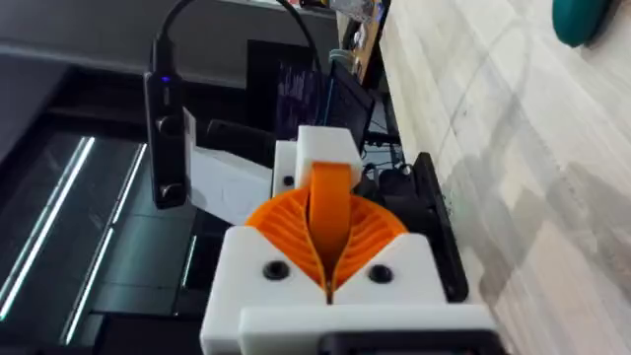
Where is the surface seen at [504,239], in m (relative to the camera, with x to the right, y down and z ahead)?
(0.154, 0.056, 0.300)

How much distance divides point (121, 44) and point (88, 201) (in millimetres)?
1359

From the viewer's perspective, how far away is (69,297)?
2.469 meters

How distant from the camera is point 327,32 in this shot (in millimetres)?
2836

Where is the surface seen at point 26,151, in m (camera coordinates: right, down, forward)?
(-2.317, -0.162, 2.842)

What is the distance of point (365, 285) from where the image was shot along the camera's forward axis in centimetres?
13.3

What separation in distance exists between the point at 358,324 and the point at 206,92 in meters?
3.546

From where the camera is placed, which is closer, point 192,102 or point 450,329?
point 450,329

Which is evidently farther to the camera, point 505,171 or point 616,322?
point 505,171

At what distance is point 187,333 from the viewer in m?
1.577

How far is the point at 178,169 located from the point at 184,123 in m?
0.040

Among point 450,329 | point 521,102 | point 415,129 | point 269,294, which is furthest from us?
point 415,129

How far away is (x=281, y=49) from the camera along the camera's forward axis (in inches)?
74.50

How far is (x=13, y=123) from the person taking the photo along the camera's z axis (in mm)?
2769

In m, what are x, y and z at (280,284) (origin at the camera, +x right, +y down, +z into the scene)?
(-0.015, 0.042, 0.133)

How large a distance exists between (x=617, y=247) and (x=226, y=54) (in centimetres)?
327.4

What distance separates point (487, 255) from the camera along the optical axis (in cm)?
32.2

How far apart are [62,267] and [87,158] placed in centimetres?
97.0

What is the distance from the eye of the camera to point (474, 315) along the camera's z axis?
0.109 m

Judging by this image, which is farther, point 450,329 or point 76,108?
point 76,108

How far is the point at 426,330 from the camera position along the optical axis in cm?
10.7

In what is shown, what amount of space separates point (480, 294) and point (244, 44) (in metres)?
3.081

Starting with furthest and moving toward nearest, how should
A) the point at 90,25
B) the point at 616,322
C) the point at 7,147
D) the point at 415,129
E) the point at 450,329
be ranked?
1. the point at 90,25
2. the point at 7,147
3. the point at 415,129
4. the point at 616,322
5. the point at 450,329
